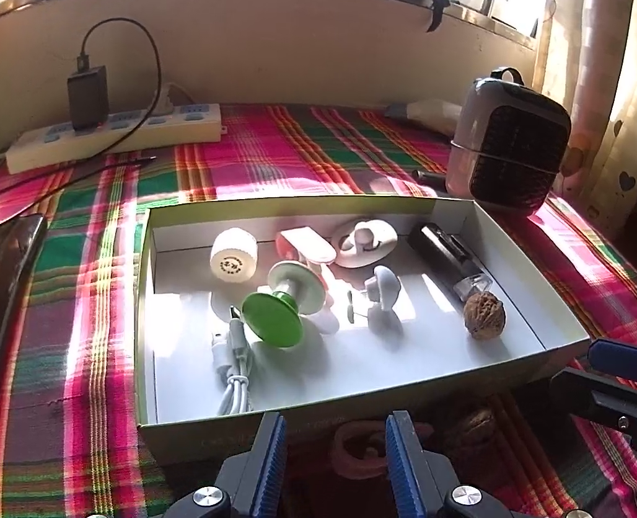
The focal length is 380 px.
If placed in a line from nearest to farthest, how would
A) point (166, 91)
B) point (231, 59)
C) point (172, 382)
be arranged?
point (172, 382) < point (166, 91) < point (231, 59)

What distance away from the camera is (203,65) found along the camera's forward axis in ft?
1.53

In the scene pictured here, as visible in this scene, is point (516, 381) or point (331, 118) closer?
point (516, 381)

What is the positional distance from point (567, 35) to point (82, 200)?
67.5 cm

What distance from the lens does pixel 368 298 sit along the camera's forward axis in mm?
232

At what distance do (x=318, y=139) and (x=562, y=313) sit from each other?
33.1cm

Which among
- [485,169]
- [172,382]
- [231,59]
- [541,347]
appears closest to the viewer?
[172,382]

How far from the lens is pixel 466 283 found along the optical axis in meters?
0.23

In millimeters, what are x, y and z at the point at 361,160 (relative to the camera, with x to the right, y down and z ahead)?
(46, -109, 409)

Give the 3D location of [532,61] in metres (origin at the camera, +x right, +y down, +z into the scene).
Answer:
(0.407, -0.412, 0.597)

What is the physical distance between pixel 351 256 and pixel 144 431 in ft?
0.54

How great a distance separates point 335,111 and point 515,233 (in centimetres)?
32.8

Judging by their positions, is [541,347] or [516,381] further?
[541,347]

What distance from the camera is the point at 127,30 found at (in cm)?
39.3

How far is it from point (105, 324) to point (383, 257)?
0.19m

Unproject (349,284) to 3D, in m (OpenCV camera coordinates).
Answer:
(0.020, 0.016, 0.239)

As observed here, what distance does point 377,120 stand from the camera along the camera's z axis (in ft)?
1.81

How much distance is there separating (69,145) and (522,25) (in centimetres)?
77.3

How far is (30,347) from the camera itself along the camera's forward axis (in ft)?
0.55

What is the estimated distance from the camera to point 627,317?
27.5 cm

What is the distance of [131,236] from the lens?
0.25 meters

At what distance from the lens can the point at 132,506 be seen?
11.8 cm

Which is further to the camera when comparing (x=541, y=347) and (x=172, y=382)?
(x=541, y=347)
